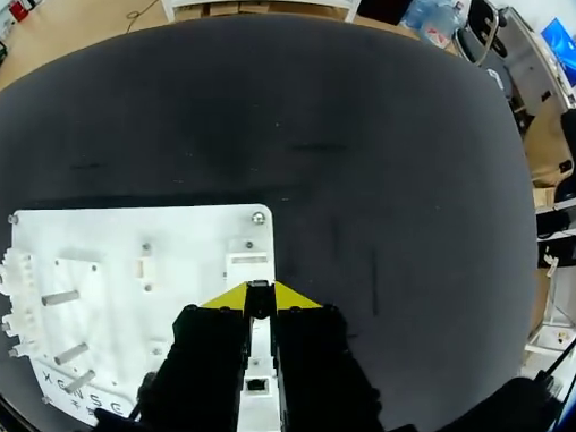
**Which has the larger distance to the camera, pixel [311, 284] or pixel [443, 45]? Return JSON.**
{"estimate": "pixel [443, 45]"}

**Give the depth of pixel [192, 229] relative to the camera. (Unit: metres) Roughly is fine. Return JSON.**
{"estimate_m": 0.16}

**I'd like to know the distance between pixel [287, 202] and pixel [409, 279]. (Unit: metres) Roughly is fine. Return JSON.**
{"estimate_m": 0.13}

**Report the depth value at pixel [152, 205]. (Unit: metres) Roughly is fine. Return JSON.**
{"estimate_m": 0.17}

